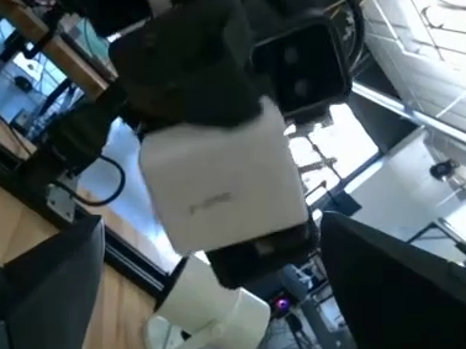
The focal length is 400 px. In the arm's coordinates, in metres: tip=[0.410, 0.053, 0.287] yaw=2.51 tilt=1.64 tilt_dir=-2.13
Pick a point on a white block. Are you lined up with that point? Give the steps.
White block: at (221, 189)
Spot straight below the gripper: below the image
Error right in the image ≈ -0.004 m
Error up in the image ≈ 0.019 m
Image right, in the arm's axes = (cos(yaw), sin(yaw)) = (cos(2.51), sin(2.51)) = (-0.807, 0.590)
Image up, in the arm's axes = (-sin(yaw), cos(yaw)) = (-0.590, -0.807)
Move = error right · image right + error up · image up = -0.004 · (-0.807, 0.590) + 0.019 · (-0.590, -0.807) = (-0.008, -0.018) m
Target = tip + move = (0.410, 0.053) + (-0.008, -0.018) = (0.402, 0.035) m
Length of the move = √((-0.008)² + (-0.018)²) = 0.01970 m
Lined up (within 0.02 m)? 0.01970 < 0.02, so yes
